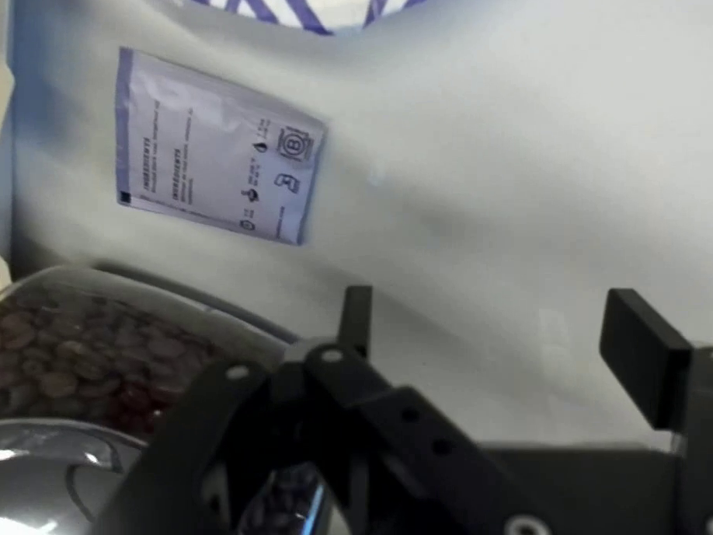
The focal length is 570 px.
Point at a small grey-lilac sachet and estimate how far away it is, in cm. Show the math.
Position in the image: (214, 150)
Edge pixels: (115, 124), (317, 173)
Size in the image = sqrt((317 - 115)**2 + (173 - 124)**2) = 208 px
Actual size ~ 7.9 cm
Distance from the camera = focal length * actual size / size in the image = 570 * 7.9 / 208 = 21.6 cm
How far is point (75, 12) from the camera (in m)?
0.196
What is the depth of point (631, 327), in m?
0.145
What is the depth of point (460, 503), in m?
0.073
